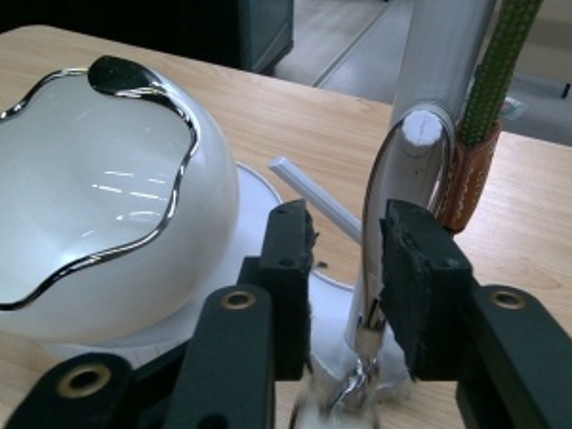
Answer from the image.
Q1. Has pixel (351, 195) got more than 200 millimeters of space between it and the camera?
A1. yep

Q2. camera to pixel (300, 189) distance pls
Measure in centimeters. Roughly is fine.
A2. 16 centimeters

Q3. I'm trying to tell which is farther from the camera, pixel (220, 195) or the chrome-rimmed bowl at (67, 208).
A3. the chrome-rimmed bowl at (67, 208)

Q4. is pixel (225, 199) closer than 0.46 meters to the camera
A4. yep

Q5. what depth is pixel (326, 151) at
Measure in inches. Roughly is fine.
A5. 14 inches

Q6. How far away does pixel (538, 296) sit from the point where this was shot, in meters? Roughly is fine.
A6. 0.25 meters

